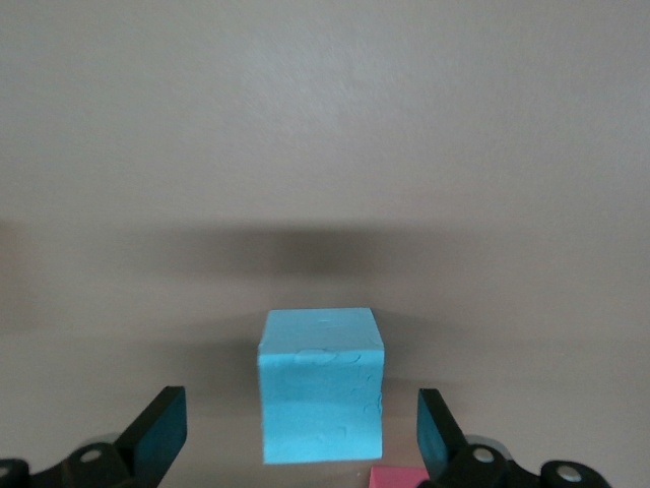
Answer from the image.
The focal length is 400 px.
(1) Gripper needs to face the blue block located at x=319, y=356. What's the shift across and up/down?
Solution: Right 0.2 in and up 0.4 in.
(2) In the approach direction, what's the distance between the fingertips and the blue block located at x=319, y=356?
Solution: About 0.8 in.
